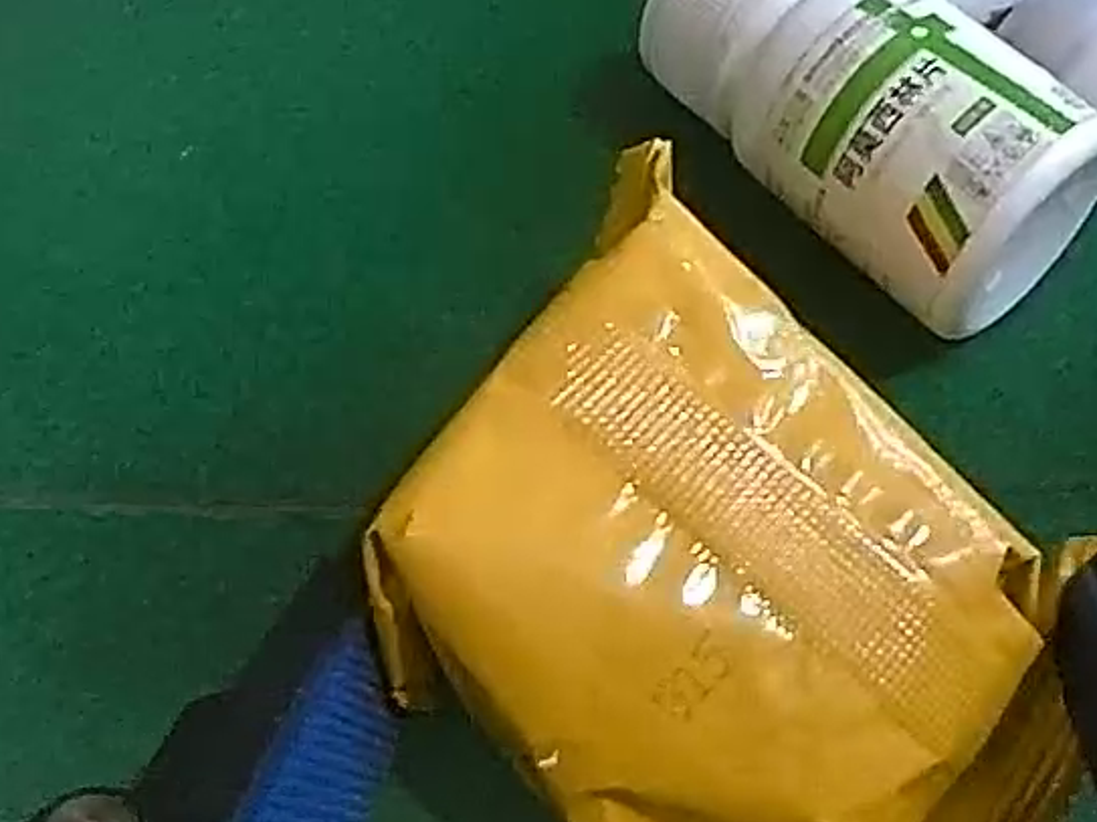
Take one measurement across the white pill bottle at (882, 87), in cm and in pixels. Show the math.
Actual size: about 3.2 cm
Opposite edges: (786, 202), (953, 4)
Apparent size = sqrt((953 - 786)^2 + (202 - 4)^2) = 259 px
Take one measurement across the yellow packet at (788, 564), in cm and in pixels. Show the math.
Actual size: about 4.7 cm
Opposite edges: (557, 809), (914, 432)
Apparent size = sqrt((914 - 557)^2 + (809 - 432)^2) = 519 px
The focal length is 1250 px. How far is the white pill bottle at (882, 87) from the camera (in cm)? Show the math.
Depth = focal length * actual size / apparent size = 1250 * 3.2 / 259 = 15.4 cm
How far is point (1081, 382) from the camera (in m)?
0.163
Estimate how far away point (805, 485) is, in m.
0.109
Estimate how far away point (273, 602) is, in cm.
12.9
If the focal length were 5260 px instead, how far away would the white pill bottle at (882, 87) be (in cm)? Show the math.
Depth = focal length * actual size / apparent size = 5260 * 3.2 / 259 = 65.0 cm
